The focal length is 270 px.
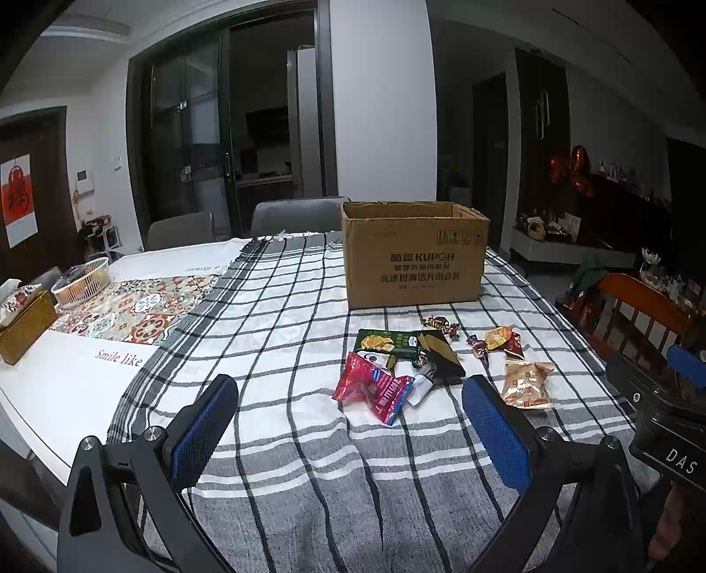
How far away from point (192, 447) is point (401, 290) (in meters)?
0.40

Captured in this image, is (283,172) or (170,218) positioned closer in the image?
(170,218)

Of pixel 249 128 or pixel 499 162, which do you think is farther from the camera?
pixel 249 128

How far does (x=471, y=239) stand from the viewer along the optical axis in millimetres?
391

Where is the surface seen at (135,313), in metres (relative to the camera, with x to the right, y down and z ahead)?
(-0.485, 0.030, 0.474)

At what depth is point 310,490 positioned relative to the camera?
191 millimetres

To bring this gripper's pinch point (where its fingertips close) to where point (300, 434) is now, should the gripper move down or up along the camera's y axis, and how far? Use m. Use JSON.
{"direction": "down", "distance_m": 0.101}

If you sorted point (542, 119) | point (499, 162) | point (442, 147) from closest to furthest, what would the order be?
point (542, 119)
point (499, 162)
point (442, 147)

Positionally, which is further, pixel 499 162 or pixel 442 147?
pixel 442 147

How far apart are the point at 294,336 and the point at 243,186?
140.18 inches

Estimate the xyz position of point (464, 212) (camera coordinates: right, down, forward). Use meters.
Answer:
(0.219, -0.168, 0.468)

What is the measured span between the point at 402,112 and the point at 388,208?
1.20 metres

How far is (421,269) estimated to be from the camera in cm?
41.6

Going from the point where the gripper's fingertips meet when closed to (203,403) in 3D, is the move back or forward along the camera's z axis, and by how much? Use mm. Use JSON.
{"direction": "back", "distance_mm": 51}

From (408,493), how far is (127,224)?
242.1 cm

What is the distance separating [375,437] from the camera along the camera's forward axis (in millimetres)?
239

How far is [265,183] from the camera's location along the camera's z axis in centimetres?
328.2

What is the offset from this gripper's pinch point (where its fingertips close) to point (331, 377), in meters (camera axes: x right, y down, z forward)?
(-0.023, 0.059, 0.189)

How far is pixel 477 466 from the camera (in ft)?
0.65

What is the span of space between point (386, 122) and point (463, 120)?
8.360ft

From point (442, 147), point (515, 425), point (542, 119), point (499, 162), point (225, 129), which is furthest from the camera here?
point (442, 147)

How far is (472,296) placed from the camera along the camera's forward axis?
0.45m

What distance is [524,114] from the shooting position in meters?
1.70

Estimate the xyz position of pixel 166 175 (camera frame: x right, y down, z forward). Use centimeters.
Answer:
(-137.4, -93.4, 152.7)

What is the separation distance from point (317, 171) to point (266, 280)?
1248 millimetres

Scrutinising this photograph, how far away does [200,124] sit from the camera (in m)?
1.36

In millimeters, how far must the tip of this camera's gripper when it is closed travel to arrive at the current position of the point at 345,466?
137
